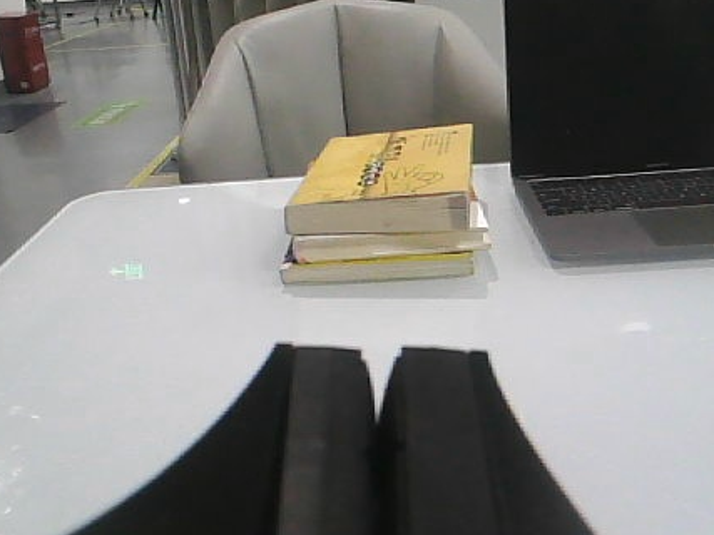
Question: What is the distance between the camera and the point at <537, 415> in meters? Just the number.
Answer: 0.462

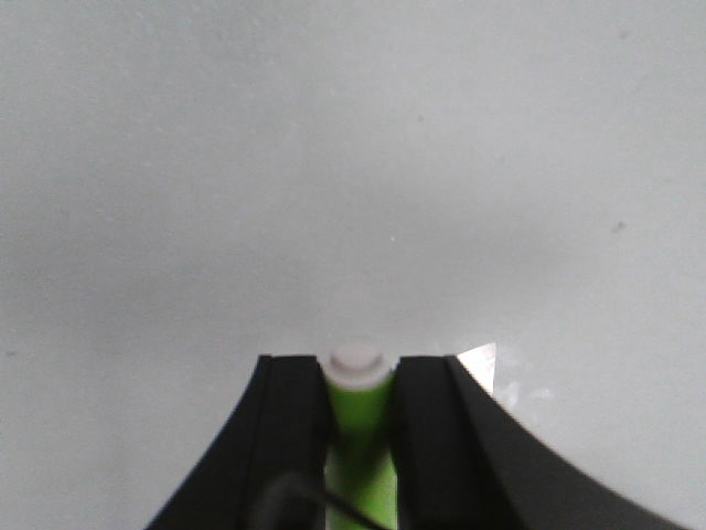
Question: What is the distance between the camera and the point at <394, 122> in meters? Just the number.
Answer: 0.145

